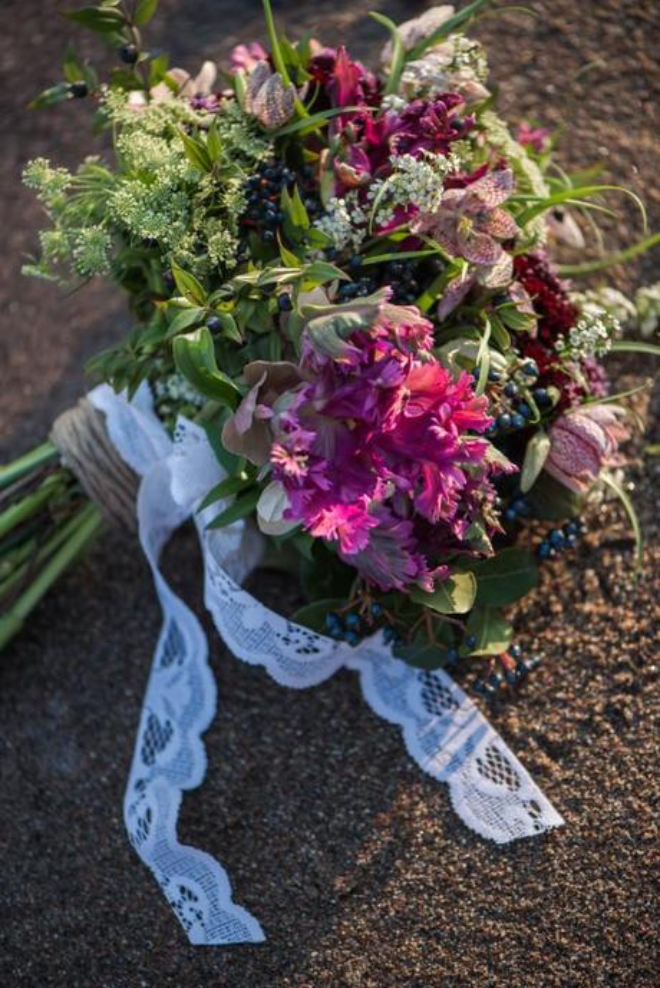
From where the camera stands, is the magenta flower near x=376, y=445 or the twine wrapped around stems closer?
the magenta flower
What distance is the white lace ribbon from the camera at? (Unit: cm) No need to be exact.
about 71cm
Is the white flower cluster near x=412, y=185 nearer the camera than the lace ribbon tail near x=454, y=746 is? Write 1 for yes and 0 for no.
1
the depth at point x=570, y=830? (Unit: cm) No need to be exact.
about 71cm
